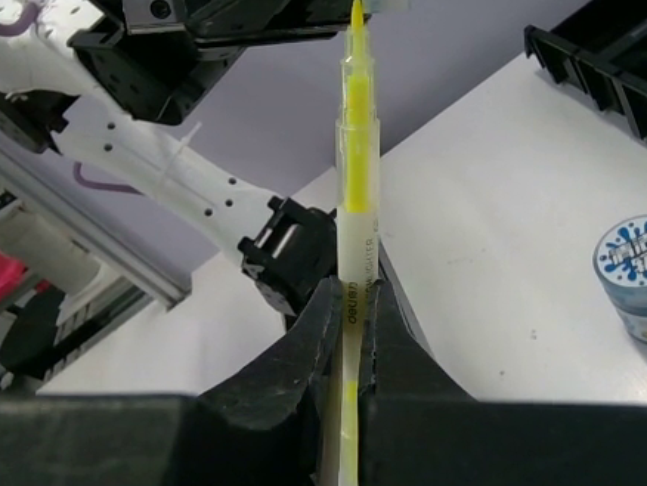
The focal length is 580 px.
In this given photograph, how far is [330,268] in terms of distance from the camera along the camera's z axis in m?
0.526

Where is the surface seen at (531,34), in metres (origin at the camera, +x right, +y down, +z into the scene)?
(0.226, -0.227, 0.604)

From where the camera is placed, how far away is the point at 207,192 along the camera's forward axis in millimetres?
509

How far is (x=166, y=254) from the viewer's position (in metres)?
0.873

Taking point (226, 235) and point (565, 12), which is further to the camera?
point (565, 12)

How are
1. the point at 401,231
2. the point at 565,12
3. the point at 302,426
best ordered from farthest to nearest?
the point at 565,12 → the point at 401,231 → the point at 302,426

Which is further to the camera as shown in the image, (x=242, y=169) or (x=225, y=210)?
(x=242, y=169)

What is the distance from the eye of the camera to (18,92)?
1.544ft

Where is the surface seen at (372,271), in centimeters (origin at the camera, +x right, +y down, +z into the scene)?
(1.2, 0.7, 13.7)

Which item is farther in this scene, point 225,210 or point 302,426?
point 225,210

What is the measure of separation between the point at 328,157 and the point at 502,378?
1.508 feet

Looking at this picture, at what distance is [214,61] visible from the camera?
1.030 ft

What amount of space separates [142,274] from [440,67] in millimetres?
510

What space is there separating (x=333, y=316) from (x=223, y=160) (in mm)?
713

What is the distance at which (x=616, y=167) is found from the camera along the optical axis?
51.1 cm

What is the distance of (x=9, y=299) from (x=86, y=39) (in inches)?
48.23

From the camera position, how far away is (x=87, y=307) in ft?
3.542

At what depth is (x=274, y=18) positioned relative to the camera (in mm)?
166

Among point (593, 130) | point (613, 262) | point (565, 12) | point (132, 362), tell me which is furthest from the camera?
point (132, 362)

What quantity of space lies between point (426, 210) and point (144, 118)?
0.378 metres

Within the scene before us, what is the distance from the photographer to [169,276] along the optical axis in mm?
871

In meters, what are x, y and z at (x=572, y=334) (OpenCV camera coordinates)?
(0.193, 0.071, 0.435)

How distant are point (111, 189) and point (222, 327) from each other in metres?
0.231
